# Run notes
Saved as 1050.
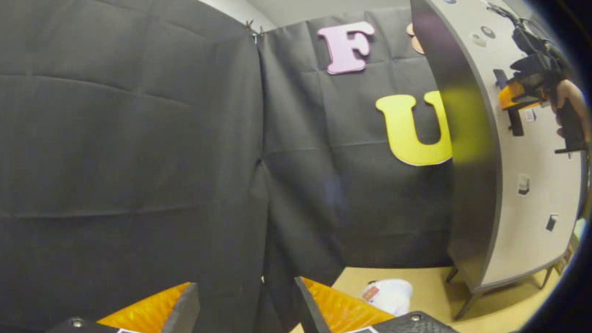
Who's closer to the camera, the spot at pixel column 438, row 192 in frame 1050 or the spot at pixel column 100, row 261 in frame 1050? spot at pixel column 100, row 261 in frame 1050
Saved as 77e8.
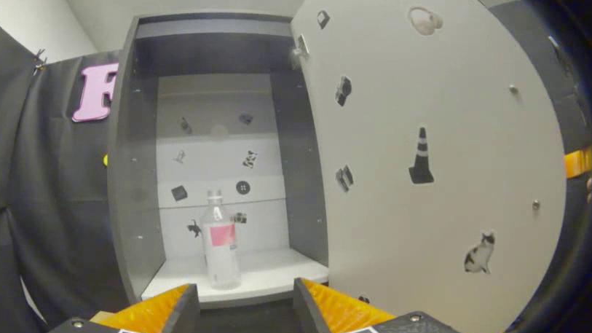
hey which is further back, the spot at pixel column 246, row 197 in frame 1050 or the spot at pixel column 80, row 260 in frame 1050 spot at pixel column 246, row 197 in frame 1050
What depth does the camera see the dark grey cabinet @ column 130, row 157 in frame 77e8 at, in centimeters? 36.1
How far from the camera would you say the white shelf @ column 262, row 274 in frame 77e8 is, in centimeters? 44.7
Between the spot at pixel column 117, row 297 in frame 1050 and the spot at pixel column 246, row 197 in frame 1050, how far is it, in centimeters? 65.1
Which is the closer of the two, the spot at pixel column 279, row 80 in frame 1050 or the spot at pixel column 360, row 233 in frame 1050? spot at pixel column 360, row 233 in frame 1050
